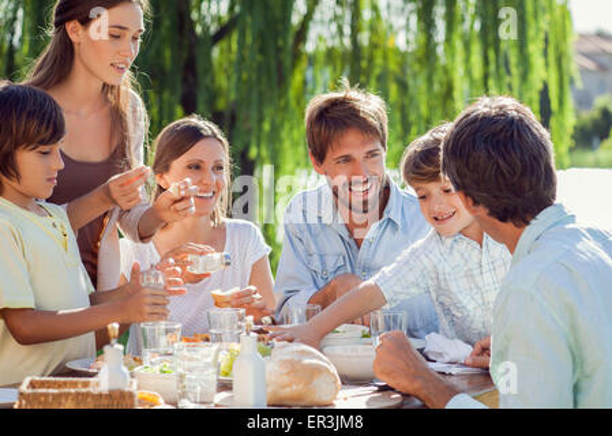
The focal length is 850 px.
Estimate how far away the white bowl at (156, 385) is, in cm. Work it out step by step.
Edges: (133, 377), (177, 377)
Actual size: about 11.5 cm
Size in pixels = 177 - 133 = 44 px
Depth = focal length * actual size / size in pixels = 850 * 11.5 / 44 = 222.2 cm
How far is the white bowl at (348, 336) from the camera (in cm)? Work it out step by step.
Edges: (319, 346), (371, 339)
Actual size: about 17.2 cm
Size in pixels = sqrt((371 - 319)^2 + (346 - 339)^2) = 52 px
Depth = focal length * actual size / size in pixels = 850 * 17.2 / 52 = 281.2 cm
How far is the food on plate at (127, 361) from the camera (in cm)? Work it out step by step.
Edges: (92, 362), (142, 363)
Actual size: about 14.6 cm
Size in pixels = sqrt((142 - 92)^2 + (363 - 362)^2) = 50 px
Depth = focal length * actual size / size in pixels = 850 * 14.6 / 50 = 248.2 cm
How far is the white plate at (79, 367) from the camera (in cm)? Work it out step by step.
Edges: (65, 366), (95, 362)
Actual size: about 9.3 cm
Size in pixels = sqrt((95 - 65)^2 + (366 - 362)^2) = 30 px
Depth = focal length * actual size / size in pixels = 850 * 9.3 / 30 = 263.5 cm
